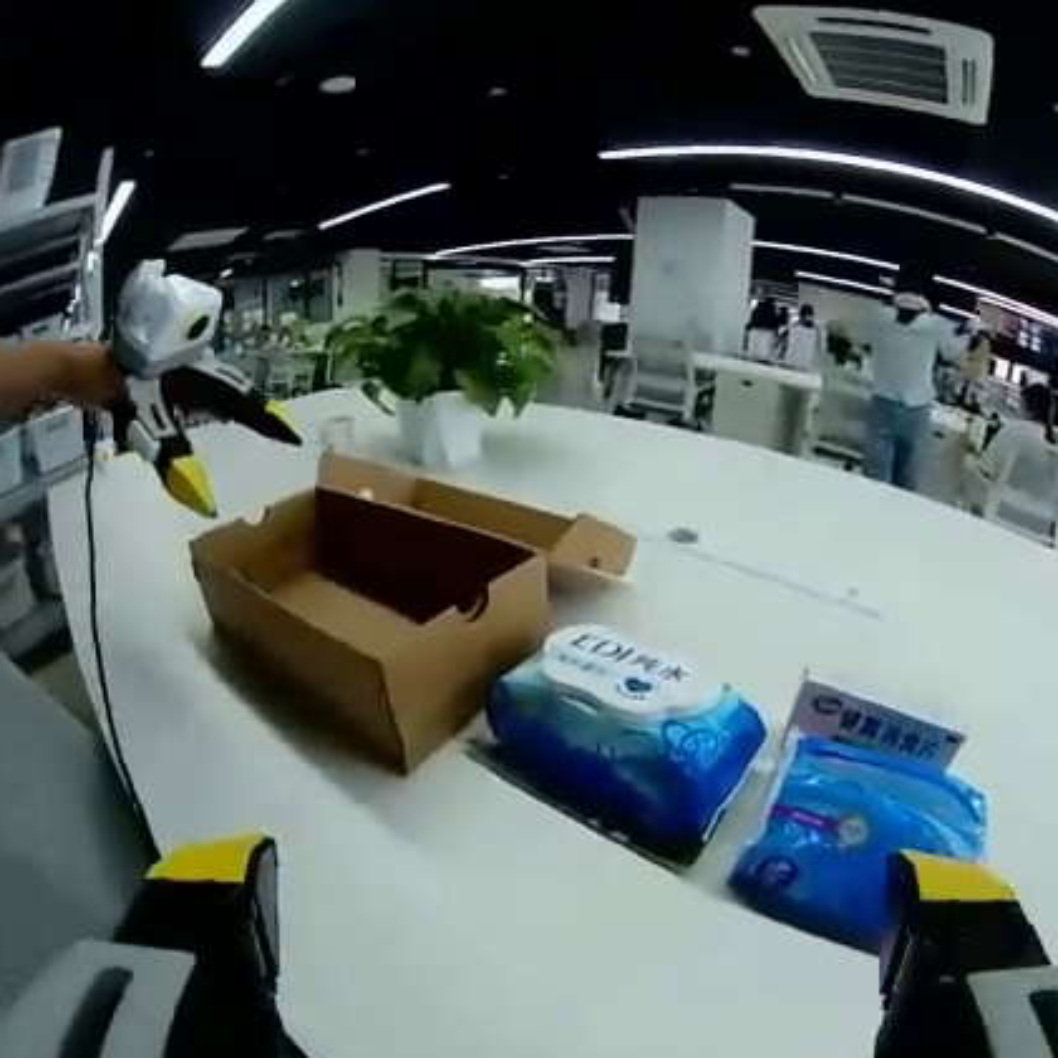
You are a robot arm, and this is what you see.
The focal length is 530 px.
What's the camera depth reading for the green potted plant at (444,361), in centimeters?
71.4 cm
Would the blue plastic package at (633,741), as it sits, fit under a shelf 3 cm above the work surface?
nope
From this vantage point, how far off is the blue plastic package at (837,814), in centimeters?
22.3 cm
